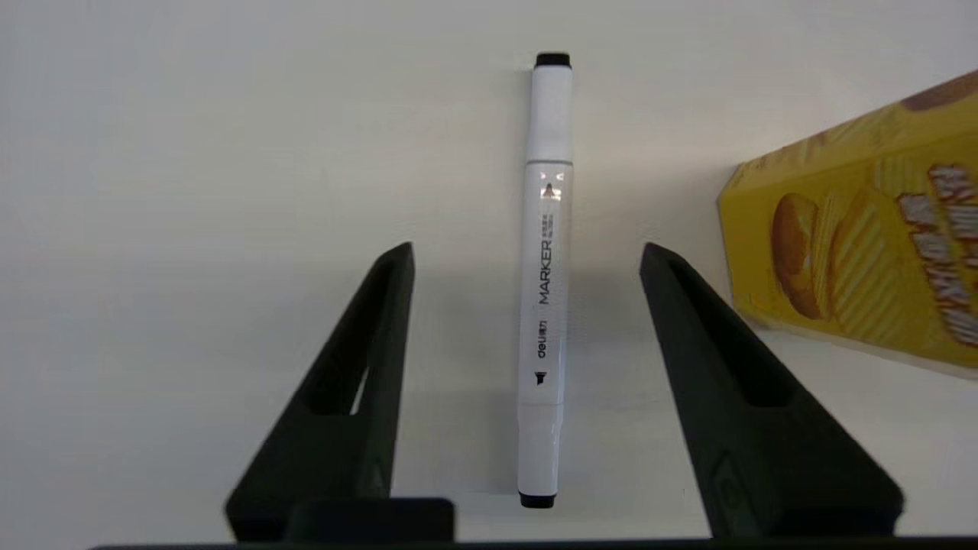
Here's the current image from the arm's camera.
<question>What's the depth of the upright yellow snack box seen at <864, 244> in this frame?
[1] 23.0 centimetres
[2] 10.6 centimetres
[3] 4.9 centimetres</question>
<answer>[2] 10.6 centimetres</answer>
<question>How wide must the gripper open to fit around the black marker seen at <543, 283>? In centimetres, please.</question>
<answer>1.6 centimetres</answer>
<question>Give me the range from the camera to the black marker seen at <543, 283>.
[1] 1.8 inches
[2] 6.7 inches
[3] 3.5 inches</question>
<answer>[2] 6.7 inches</answer>
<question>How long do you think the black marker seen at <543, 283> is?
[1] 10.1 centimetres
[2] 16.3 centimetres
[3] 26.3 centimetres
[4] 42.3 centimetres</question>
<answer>[2] 16.3 centimetres</answer>
